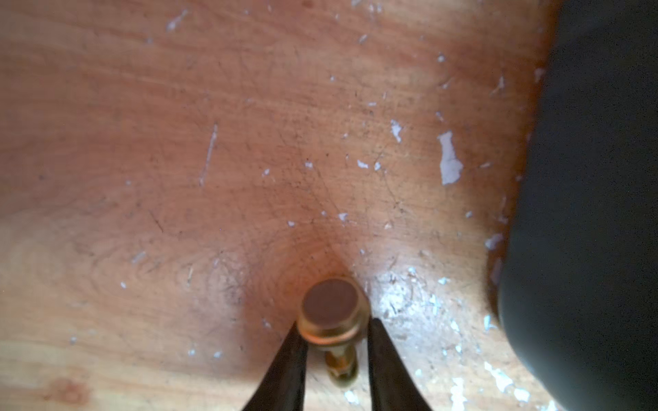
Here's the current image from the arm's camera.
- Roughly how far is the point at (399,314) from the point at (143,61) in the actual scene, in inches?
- About 5.2 inches.
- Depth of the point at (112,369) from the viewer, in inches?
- About 3.6 inches.
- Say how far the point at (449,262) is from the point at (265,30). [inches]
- About 4.4 inches.
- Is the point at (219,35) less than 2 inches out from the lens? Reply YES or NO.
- NO.
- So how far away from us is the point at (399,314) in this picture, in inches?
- About 3.9 inches.
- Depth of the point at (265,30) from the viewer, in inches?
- About 3.2 inches.
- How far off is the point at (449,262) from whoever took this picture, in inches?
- About 3.9 inches.
